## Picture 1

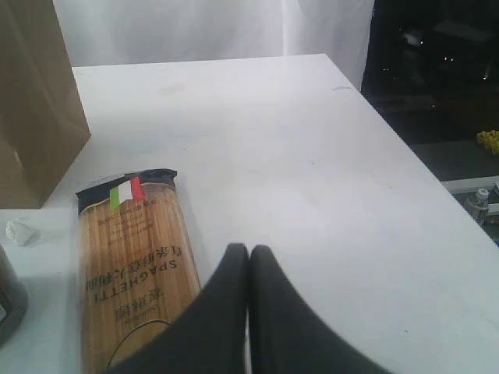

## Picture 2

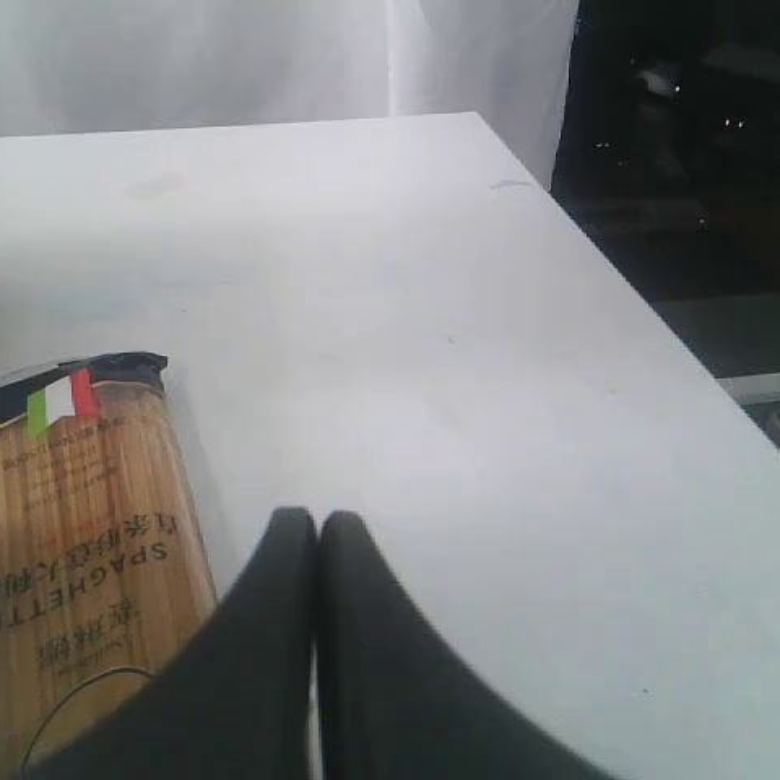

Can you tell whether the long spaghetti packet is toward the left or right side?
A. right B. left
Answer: B
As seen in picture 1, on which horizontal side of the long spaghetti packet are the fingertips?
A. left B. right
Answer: B
